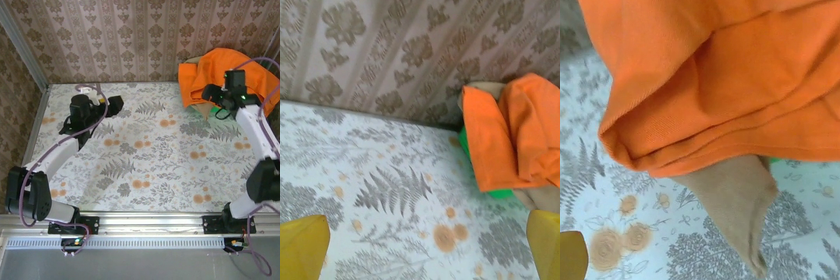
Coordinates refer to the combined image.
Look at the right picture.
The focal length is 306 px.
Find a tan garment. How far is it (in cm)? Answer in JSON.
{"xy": [736, 195], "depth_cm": 20.9}
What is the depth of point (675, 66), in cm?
19.0
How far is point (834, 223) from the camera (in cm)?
28.8
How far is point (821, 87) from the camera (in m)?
0.217
